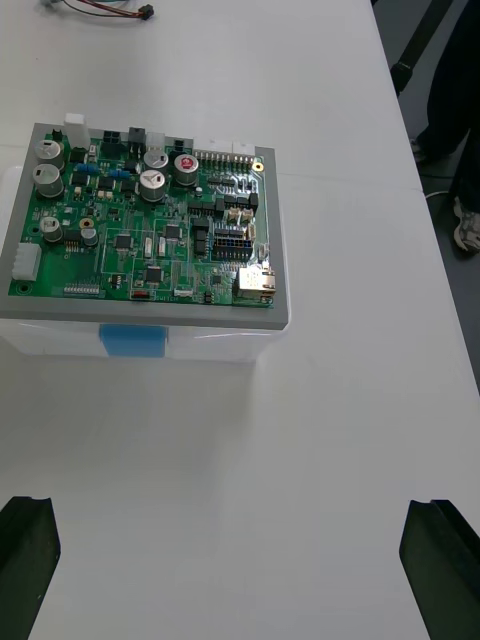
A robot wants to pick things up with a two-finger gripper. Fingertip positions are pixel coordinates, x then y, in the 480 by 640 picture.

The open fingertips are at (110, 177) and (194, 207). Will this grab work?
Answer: Yes

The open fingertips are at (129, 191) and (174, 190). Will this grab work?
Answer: Yes

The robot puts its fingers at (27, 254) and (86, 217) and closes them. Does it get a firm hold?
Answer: Yes

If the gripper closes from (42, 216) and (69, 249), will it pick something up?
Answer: Yes

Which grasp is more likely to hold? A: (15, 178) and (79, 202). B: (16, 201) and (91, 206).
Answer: A

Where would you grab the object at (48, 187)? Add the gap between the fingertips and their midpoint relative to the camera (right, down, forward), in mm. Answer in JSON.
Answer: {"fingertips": [[13, 183], [87, 188]], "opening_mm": 50, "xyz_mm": [-130, -95, 276]}

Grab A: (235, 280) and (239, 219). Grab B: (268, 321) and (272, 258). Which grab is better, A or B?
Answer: B

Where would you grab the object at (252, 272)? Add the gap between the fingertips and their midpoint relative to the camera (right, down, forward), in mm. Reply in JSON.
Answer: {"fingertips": [[253, 260], [254, 313]], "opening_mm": 41, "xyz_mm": [13, -24, 270]}

